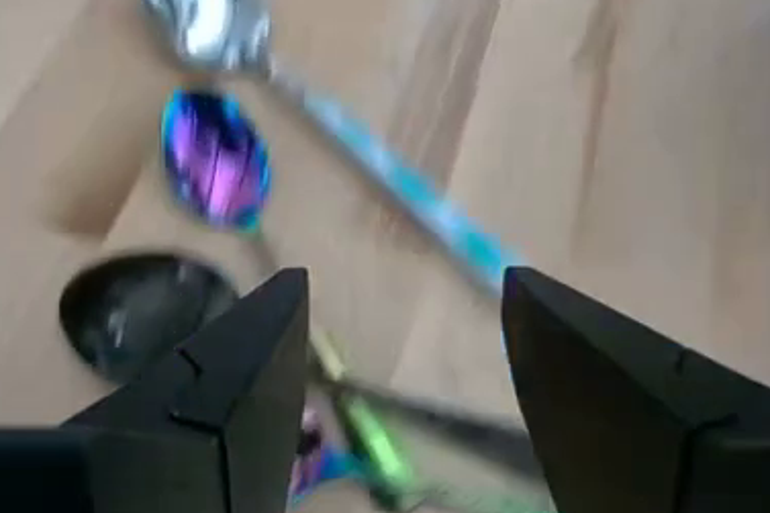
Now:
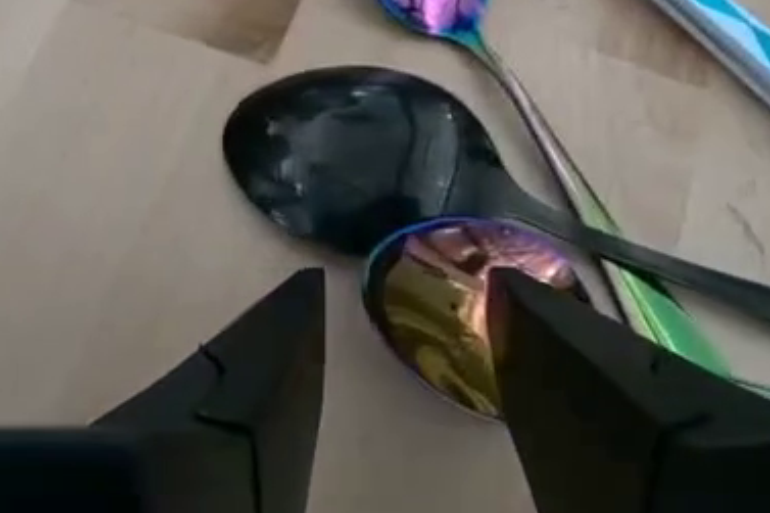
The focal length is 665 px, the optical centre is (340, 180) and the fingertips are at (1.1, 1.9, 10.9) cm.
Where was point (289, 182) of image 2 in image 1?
[110, 338]
